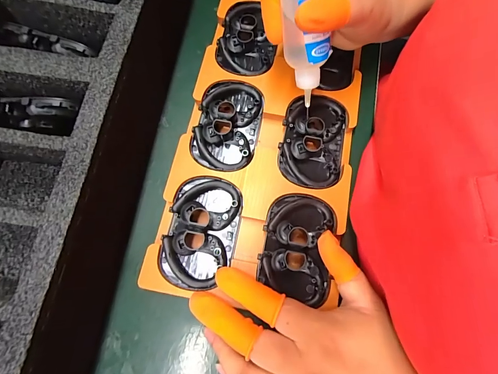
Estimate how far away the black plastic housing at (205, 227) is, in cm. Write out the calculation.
Opposite edges: (210, 177), (188, 289)
Real size: about 9.4 cm
Size in pixels = sqrt((210 - 188)^2 + (289 - 177)^2) = 114 px
Focal length: about 290 px
Distance from the camera = focal length * real size / size in pixels = 290 * 9.4 / 114 = 23.9 cm
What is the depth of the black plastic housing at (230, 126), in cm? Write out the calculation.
Opposite edges: (226, 81), (226, 171)
Real size: about 8.3 cm
Size in pixels = 171 - 81 = 90 px
Distance from the camera = focal length * real size / size in pixels = 290 * 8.3 / 90 = 26.7 cm
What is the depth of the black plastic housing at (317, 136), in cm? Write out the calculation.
Opposite edges: (314, 95), (313, 188)
Real size: about 8.6 cm
Size in pixels = sqrt((314 - 313)^2 + (188 - 95)^2) = 93 px
Distance from the camera = focal length * real size / size in pixels = 290 * 8.6 / 93 = 26.8 cm
